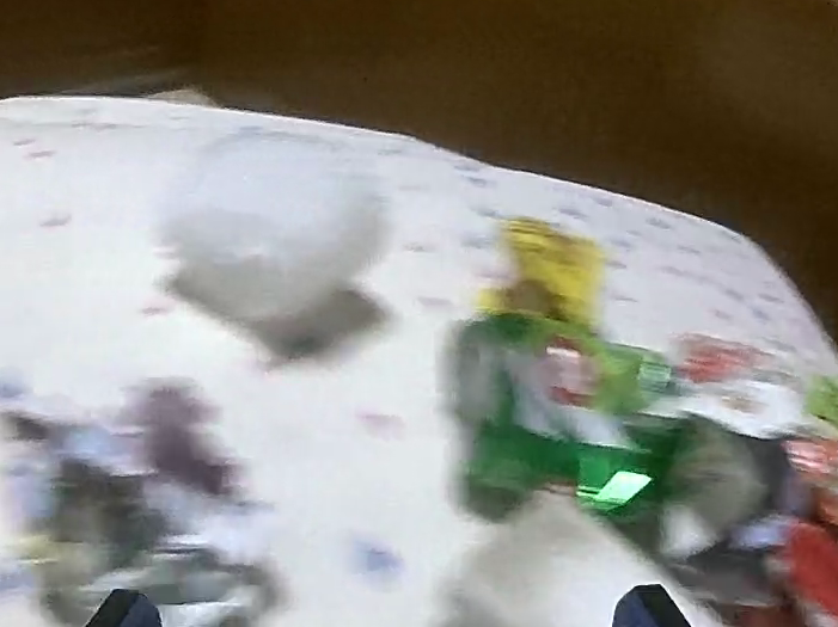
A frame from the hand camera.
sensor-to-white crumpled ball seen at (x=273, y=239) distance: 246 mm
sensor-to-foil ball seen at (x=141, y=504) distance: 169 mm
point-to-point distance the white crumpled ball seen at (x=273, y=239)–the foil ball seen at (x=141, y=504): 113 mm
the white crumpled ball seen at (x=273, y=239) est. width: 79 mm
